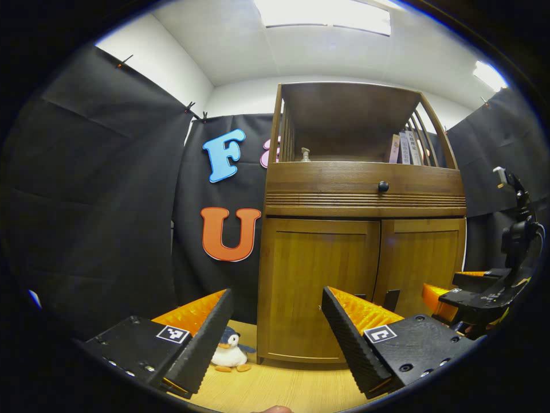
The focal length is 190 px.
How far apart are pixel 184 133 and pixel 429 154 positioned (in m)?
1.227

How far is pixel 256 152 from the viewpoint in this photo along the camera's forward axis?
3.141ft

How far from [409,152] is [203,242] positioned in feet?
3.479

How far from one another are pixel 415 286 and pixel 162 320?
20.11 inches

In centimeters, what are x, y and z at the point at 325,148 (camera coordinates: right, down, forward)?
(26.0, -34.4, 88.3)

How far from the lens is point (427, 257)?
0.326 metres

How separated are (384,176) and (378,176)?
0.017 metres

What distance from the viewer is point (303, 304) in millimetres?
379

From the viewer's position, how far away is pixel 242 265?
82.6 centimetres

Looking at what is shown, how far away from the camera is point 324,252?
388mm

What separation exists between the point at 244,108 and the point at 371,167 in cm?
151.0

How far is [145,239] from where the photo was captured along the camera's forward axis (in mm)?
665

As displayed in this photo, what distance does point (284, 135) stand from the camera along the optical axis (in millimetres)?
638

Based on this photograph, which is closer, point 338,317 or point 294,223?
point 338,317

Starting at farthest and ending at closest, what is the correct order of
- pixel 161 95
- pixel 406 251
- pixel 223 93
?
1. pixel 223 93
2. pixel 161 95
3. pixel 406 251

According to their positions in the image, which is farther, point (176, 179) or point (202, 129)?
point (202, 129)

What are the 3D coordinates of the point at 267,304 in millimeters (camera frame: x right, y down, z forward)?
(-21, 276, 395)

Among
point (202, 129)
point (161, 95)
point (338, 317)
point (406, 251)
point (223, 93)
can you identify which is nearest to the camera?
point (338, 317)

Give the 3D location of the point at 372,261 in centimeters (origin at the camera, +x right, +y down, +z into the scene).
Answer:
(22.2, 14.3, 36.2)

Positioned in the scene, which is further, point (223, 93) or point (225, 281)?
point (223, 93)

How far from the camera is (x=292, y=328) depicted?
374 mm

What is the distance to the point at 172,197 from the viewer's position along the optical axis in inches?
32.62

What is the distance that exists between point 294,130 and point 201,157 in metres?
0.539
